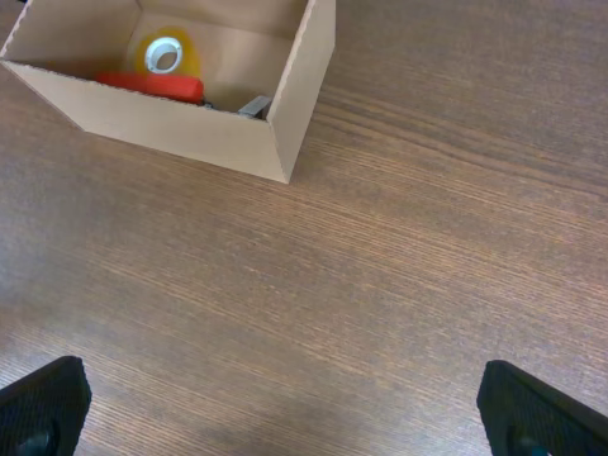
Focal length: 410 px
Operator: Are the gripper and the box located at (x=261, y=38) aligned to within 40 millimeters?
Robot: Nope.
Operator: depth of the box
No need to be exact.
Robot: Approximately 366 millimeters.
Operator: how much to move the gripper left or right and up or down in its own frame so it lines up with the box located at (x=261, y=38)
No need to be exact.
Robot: Left by 23 millimeters, up by 72 millimeters.
